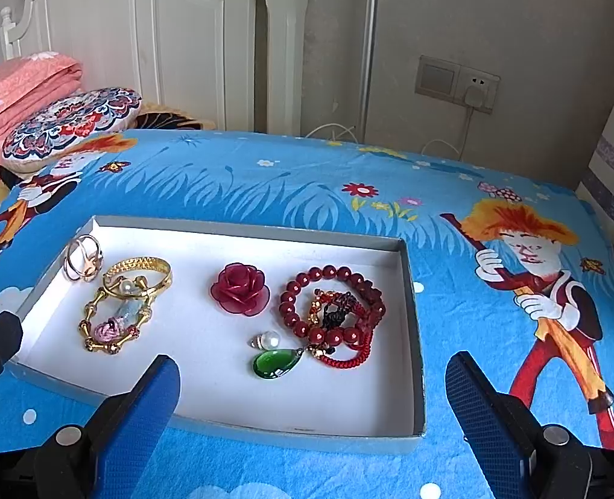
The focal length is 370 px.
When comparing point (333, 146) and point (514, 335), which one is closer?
point (514, 335)

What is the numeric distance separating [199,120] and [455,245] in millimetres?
742

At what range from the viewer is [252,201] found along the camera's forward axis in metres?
0.40

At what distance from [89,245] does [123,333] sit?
0.12 meters

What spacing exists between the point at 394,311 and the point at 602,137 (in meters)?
0.50

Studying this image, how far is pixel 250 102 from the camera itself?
0.88 metres

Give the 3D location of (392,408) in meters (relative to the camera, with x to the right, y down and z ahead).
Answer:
(0.054, 0.100, 0.216)

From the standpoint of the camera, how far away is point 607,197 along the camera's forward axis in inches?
16.84

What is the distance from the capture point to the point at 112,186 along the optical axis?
1.376 ft

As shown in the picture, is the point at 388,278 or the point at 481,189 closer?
the point at 388,278

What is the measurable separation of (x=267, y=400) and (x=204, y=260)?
14.0 cm

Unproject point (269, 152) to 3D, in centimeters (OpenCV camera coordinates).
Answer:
(-5.1, -13.2, 49.2)

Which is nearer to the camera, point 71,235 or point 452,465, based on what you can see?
point 452,465

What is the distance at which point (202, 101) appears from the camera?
92.9cm

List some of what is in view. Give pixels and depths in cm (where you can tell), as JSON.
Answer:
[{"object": "green pendant", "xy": [275, 362], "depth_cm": 23.7}, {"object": "red rose", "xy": [239, 288], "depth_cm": 26.8}, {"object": "tray", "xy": [312, 432]}]

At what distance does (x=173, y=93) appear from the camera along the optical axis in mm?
951

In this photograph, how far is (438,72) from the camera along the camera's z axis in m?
0.70

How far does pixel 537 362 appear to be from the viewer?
0.24 metres
